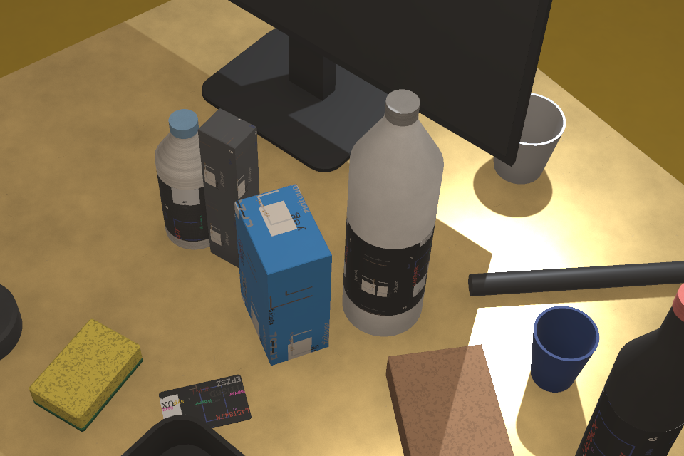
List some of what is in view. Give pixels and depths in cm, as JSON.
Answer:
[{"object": "monitor", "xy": [391, 51], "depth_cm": 122.4}]

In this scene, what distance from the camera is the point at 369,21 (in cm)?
121.7

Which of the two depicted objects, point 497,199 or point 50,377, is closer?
point 50,377

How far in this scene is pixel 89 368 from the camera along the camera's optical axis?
111.5cm

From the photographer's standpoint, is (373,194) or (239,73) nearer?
(373,194)

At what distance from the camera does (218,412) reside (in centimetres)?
112.2

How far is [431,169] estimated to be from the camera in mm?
1007

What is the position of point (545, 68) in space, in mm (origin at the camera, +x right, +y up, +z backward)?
(519, 406, -2822)

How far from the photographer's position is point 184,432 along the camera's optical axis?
107.6 centimetres

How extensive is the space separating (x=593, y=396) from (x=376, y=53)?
442mm

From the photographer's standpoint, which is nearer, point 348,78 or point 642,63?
point 348,78

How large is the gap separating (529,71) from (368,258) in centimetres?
24.6

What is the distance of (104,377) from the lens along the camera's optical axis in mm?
1109

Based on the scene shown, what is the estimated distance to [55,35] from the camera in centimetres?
284.4

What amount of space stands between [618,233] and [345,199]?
32.0cm

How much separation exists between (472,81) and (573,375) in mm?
322

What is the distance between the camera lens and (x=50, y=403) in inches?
43.08

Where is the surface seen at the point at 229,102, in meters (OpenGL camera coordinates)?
(-0.140, 0.157, -1.382)
